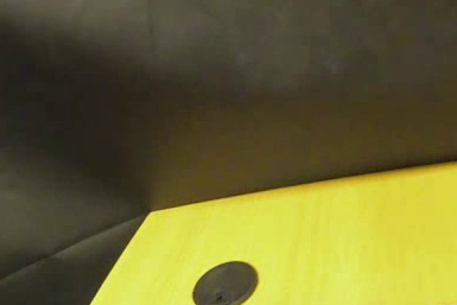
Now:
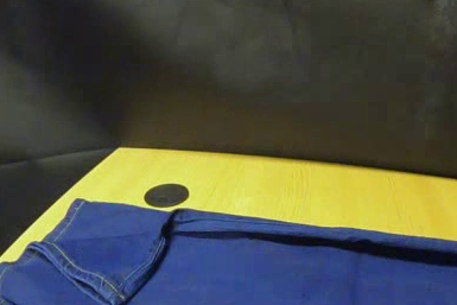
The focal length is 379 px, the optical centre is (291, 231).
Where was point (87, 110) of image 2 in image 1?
[87, 179]
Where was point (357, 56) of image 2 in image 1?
out of view
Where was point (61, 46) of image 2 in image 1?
[16, 105]
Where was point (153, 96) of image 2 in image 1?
[162, 134]
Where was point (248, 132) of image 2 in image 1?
[321, 149]
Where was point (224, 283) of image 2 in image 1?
out of view
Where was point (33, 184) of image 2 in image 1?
[64, 280]
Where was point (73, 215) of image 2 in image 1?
out of view
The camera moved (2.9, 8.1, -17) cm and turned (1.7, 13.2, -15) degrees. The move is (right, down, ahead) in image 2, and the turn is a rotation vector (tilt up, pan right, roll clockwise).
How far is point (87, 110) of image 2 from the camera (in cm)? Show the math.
In image 1: (87, 179)
Lens distortion: too large to triangulate
Estimated depth ≈ 47.3 cm
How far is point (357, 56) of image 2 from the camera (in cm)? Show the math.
In image 1: out of view, so can't triangulate
Estimated depth ≈ 41.0 cm
